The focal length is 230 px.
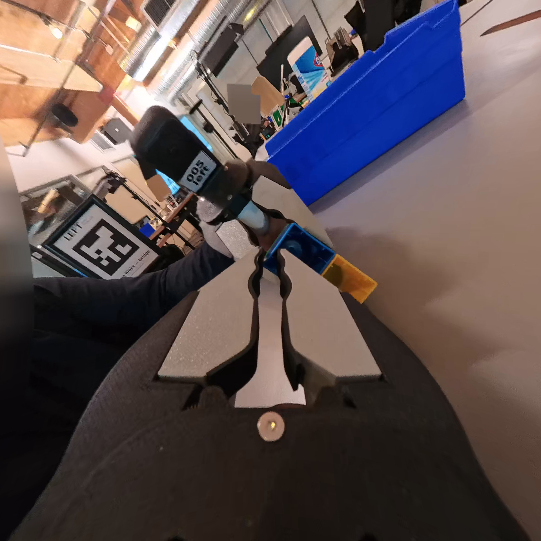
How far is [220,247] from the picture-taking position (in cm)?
21.8

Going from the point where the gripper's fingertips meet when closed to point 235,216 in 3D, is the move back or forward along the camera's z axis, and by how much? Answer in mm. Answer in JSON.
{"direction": "forward", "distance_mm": 80}

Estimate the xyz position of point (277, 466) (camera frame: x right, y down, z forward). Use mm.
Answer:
(1, 38, 44)

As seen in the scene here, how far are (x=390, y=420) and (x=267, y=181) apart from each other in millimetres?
197

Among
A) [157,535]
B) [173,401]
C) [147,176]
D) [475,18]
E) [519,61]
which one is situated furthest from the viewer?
[147,176]

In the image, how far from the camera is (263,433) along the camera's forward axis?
0.165 feet

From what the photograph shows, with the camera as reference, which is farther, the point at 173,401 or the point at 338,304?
the point at 338,304

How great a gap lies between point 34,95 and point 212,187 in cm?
565.6

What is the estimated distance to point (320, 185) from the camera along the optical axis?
0.360 metres

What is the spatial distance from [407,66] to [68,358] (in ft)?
2.022

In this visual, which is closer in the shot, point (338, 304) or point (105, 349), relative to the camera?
point (338, 304)

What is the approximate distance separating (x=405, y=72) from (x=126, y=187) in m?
2.166

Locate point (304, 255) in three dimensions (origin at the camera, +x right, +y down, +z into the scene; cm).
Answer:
(2.3, -1.0, 15.7)

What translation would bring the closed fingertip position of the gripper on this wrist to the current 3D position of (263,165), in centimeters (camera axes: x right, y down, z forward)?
(-0.6, -8.6, 6.6)

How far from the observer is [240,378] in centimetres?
7.2

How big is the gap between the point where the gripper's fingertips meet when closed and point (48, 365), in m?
0.409

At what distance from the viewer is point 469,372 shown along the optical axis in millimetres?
116

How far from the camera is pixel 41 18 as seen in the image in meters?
2.756

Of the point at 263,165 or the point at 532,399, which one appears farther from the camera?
the point at 263,165

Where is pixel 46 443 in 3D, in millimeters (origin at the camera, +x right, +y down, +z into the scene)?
(-290, 224, 293)

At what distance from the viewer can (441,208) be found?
7.78 inches

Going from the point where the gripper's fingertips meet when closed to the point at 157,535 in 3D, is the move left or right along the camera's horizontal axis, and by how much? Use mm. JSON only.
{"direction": "left", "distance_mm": 18}

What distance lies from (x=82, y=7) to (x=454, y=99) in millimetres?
5154

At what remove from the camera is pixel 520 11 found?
351 millimetres

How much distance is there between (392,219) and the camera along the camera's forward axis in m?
0.232

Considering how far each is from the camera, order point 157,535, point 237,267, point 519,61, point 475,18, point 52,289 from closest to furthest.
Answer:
point 157,535 → point 237,267 → point 519,61 → point 52,289 → point 475,18

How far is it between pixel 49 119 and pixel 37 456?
20.199 feet
